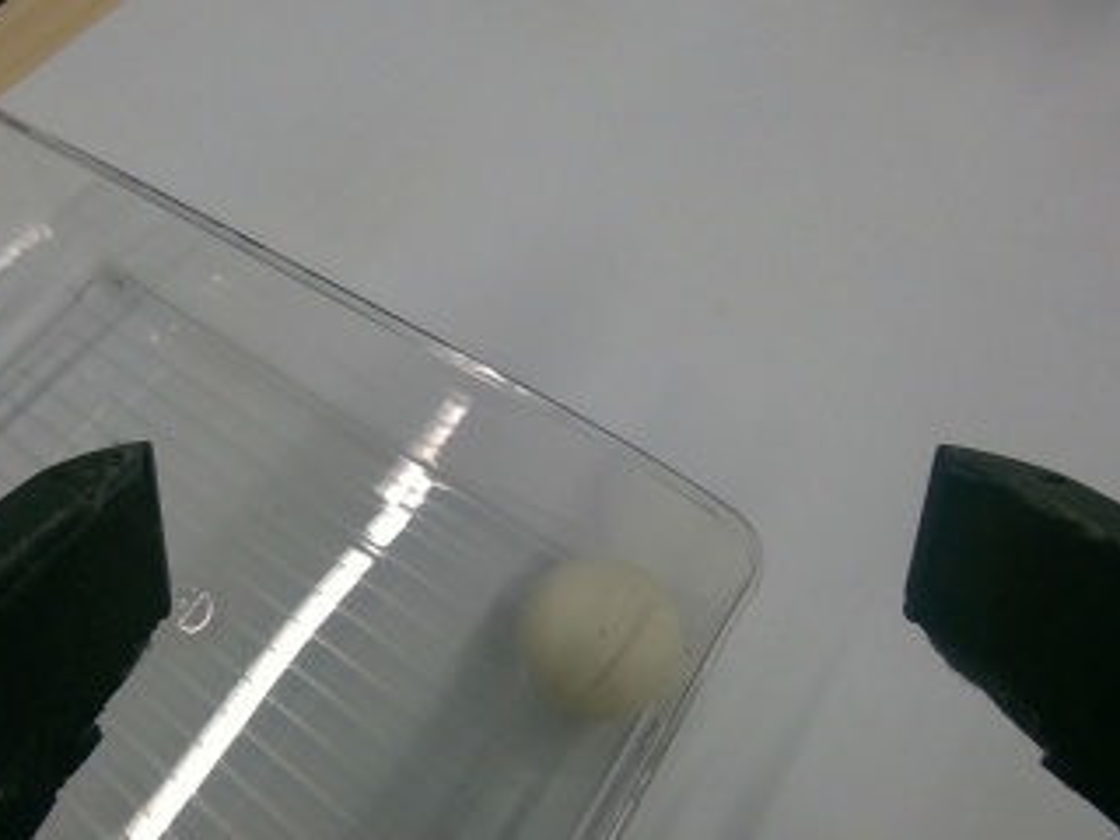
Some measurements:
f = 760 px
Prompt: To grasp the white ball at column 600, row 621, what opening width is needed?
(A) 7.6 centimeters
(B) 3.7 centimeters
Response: B

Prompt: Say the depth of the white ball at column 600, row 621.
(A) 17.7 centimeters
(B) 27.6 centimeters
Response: A

